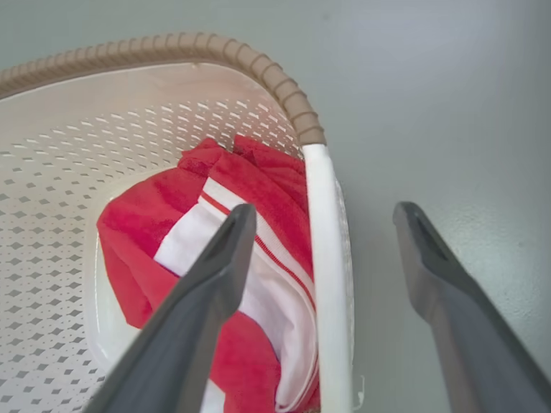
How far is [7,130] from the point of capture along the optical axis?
0.760ft

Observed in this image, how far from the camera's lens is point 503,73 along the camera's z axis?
0.737ft

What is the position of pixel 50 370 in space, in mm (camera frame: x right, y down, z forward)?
(-170, 125, 286)

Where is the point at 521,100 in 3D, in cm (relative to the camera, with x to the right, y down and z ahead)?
(16.9, -7.3, 22.0)

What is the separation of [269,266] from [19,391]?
0.703 ft

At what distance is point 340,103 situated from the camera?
10.58 inches

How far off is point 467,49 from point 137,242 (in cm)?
26.1

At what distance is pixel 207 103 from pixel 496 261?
210 millimetres

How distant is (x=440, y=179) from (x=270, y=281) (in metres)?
0.139

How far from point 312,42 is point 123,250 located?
21.1 cm

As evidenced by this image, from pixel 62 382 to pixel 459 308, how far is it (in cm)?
31.5

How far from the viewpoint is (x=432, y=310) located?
7.8cm

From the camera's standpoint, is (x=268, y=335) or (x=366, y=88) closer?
(x=268, y=335)

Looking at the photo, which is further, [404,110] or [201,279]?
[404,110]

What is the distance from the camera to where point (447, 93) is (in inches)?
9.40

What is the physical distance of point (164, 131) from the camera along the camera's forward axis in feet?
0.770

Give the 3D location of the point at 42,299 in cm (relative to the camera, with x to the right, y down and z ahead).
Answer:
(-18.3, 7.3, 29.6)

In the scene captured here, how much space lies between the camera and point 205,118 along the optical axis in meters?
0.215

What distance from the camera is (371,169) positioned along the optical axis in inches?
10.11

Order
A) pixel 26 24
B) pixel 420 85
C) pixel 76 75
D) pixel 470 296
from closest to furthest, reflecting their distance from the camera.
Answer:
pixel 470 296, pixel 76 75, pixel 420 85, pixel 26 24

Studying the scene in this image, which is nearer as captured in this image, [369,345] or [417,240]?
[417,240]

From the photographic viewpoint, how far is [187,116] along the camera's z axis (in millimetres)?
217

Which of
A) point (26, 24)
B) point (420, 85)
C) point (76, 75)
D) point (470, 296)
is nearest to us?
point (470, 296)
